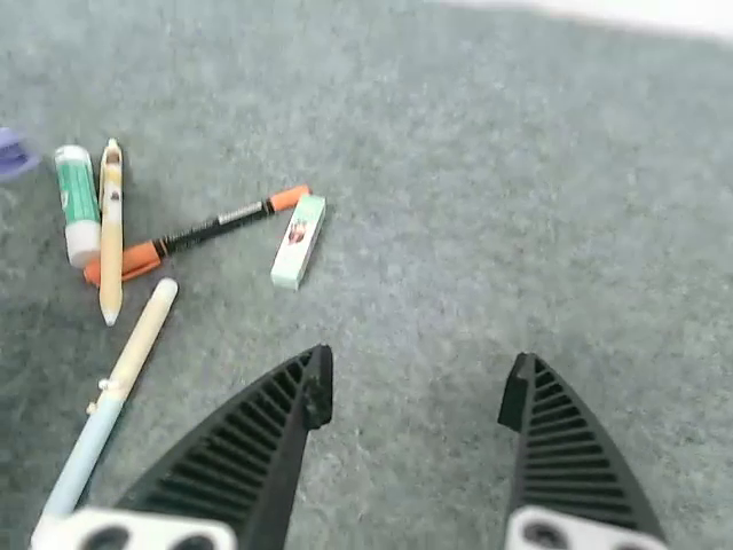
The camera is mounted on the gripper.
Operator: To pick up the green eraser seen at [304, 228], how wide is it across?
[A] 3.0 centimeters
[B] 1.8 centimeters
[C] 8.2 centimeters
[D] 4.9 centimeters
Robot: B
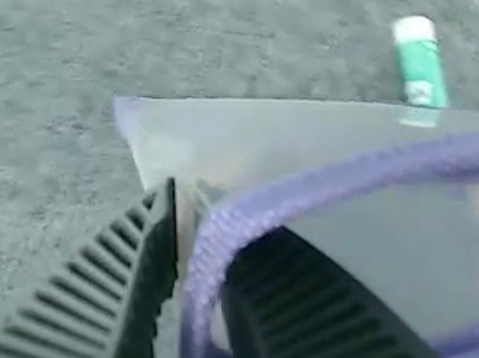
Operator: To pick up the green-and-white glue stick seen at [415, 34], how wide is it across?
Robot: 2.0 centimeters
